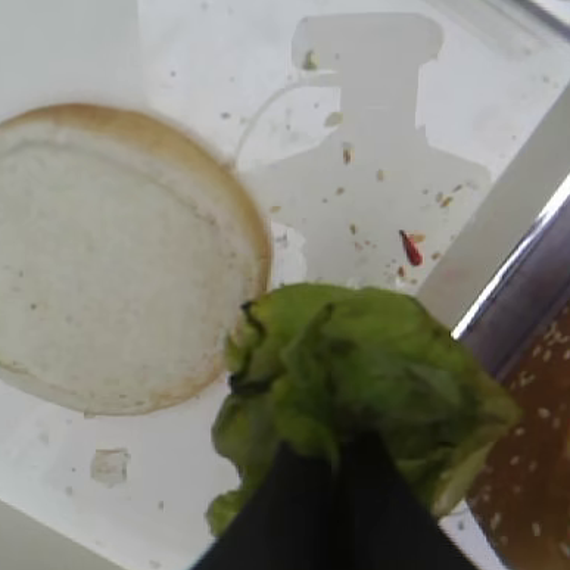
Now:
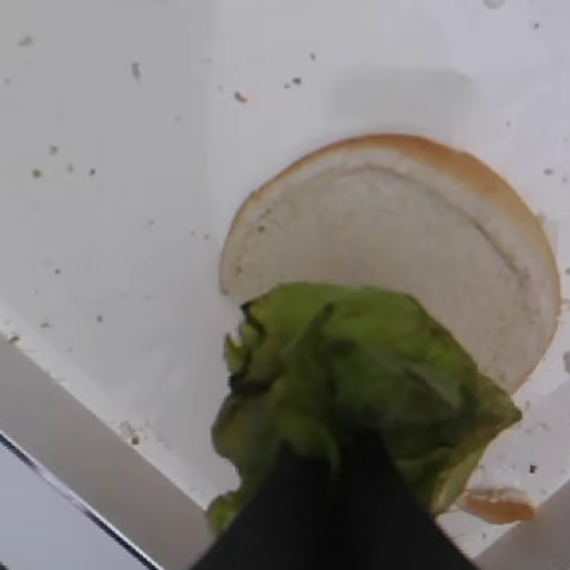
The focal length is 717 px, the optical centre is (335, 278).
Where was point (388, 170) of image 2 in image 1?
[50, 143]
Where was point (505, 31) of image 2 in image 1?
out of view
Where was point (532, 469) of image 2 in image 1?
hidden
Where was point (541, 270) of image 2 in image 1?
[226, 214]
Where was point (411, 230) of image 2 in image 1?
[94, 198]
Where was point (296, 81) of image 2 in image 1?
out of view
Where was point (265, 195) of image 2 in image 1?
out of view
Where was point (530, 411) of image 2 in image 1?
hidden
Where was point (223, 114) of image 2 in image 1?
out of view
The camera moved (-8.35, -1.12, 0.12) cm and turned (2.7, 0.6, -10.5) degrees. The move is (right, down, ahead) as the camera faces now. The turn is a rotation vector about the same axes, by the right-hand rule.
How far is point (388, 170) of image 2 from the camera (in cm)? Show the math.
Same point in image 1: (50, 143)
Lens distortion: small
With the camera's turn undone = (50, 143) rotated by (-2.7, -0.6, 10.5) degrees = (70, 127)
Parallax in x = 70 - 388 = -318 px
Pixels from centre = 70 - 335 = -265 px
Depth = (focal length × move right - pixels from centre × move ahead) / parallax = (717 × (-8.35) - (-265) × 0.12) / (-318) = (-5986.95 - (-31.8)) / (-318) = -5955.15 / (-318) = 18.7 cm
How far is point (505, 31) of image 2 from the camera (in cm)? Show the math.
Same point in image 1: out of view, so can't triangulate
Depth ≈ 19.2 cm
